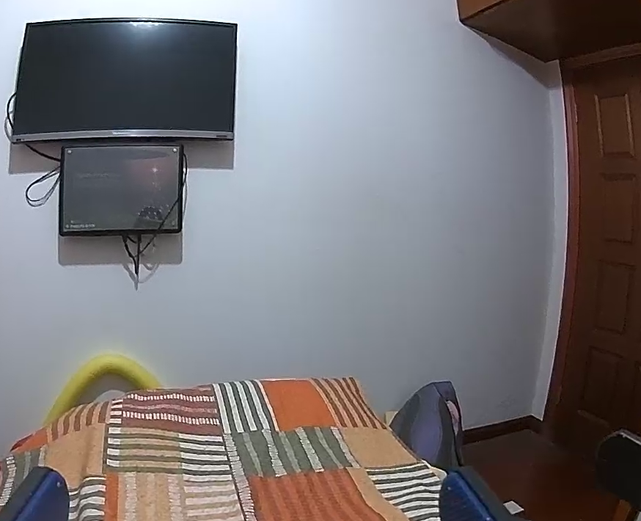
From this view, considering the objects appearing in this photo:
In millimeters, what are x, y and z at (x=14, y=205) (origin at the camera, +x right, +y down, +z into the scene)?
(-972, -224, 1216)

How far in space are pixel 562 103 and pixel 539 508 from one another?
1.991 meters

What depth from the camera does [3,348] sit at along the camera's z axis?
1.211 meters

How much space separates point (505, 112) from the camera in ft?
6.656

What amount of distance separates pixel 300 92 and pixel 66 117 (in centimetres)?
82.1

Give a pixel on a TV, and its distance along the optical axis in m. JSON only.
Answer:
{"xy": [124, 81], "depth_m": 1.279}

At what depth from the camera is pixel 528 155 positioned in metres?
2.105

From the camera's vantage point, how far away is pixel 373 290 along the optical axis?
1.764 metres

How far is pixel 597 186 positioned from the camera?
194.8cm

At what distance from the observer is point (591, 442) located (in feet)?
6.080

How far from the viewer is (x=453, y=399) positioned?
5.448 ft

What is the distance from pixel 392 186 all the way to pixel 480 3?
3.375 ft

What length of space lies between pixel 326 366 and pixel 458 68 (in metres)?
1.459

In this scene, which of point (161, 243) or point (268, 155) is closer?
point (161, 243)

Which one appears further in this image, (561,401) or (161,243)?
(561,401)

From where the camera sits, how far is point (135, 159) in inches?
51.28

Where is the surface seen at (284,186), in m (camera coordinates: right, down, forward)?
(-0.124, -0.264, 1.591)

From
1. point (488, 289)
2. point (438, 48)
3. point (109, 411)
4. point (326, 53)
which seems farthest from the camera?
point (488, 289)

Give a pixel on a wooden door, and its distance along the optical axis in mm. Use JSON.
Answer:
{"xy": [621, 250], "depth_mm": 1821}
